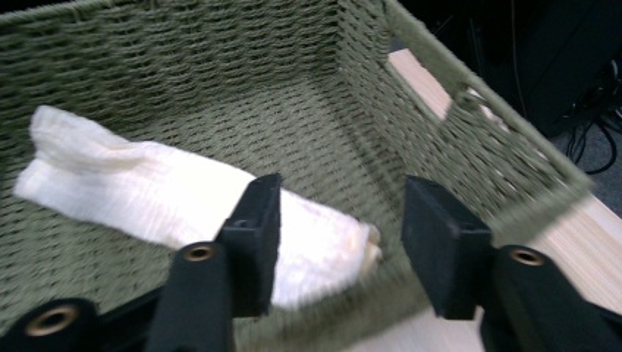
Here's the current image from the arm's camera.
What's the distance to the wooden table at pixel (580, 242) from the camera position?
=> In camera coordinates, the wooden table at pixel (580, 242) has a depth of 24.8 centimetres.
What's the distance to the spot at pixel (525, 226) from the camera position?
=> In camera coordinates, the spot at pixel (525, 226) has a depth of 14.9 centimetres.
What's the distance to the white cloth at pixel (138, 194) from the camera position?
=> In camera coordinates, the white cloth at pixel (138, 194) has a depth of 25.4 centimetres.
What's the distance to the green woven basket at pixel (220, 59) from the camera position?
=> In camera coordinates, the green woven basket at pixel (220, 59) has a depth of 30.5 centimetres.
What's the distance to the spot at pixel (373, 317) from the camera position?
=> In camera coordinates, the spot at pixel (373, 317) has a depth of 16.9 centimetres.
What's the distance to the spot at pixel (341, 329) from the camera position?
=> In camera coordinates, the spot at pixel (341, 329) has a depth of 16.0 centimetres.
